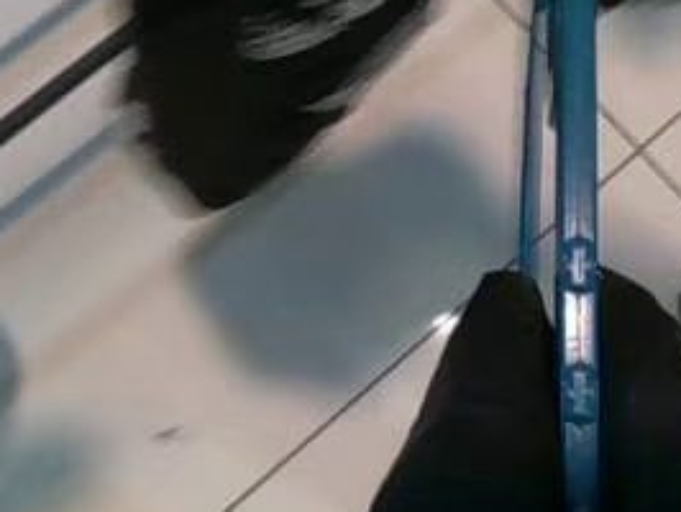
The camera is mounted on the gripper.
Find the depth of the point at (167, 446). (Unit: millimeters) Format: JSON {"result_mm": 755}
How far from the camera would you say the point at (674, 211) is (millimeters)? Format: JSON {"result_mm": 749}
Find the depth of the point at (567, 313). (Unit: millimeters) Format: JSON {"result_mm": 78}
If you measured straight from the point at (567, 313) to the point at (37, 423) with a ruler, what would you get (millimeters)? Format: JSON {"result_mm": 731}
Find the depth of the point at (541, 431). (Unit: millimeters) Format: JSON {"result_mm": 72}
